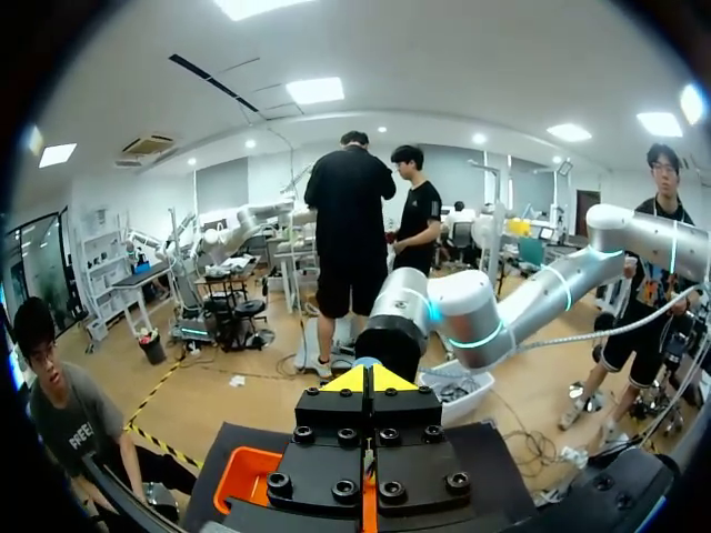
What's the camera's distance to the spot at (x=278, y=378)? Report lengths in m. -> ~1.65 m
Could you work out the distance between the spot at (x=200, y=381) and the spot at (x=288, y=298)? Report lengths in m. -> ~1.44 m
Work out how far the spot at (x=200, y=381) is from the camera's viewpoint. Report lengths in m. -> ~1.47 m
What's the length of the vector from the spot at (x=422, y=130) to the spot at (x=364, y=232)? Report lengths in m. -> ~3.34 m
